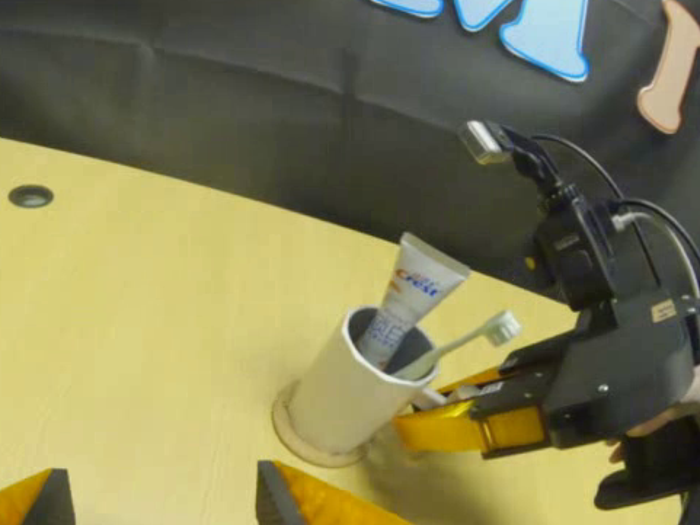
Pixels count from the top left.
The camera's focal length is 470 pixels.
distance camera to the toothpaste tube seen at [415, 295]: 13.1 inches
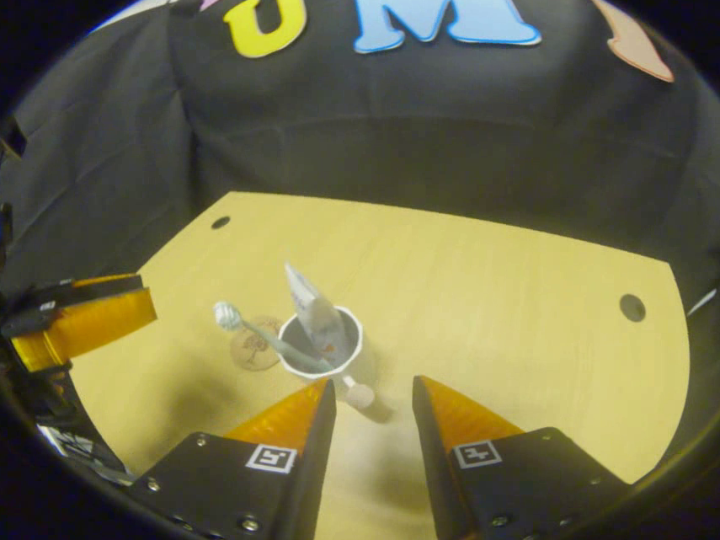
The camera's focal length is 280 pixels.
distance camera to the spot at [195, 447]: 2.5 inches
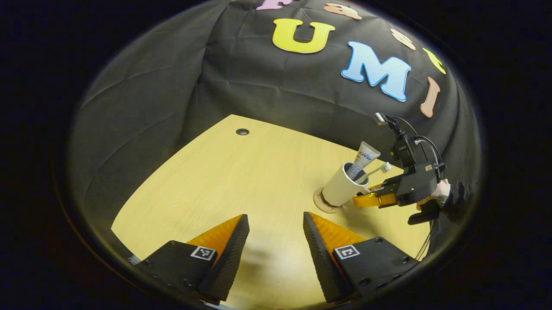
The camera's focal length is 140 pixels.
distance camera to the cup seen at [340, 187]: 12.5 inches
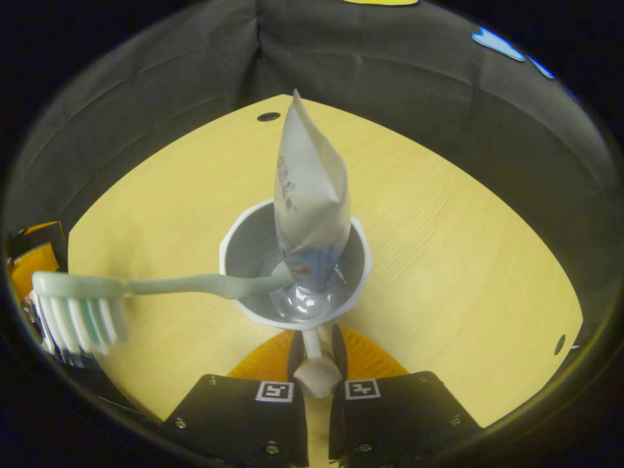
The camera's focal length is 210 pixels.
distance camera to the spot at [229, 176]: 11.9 inches
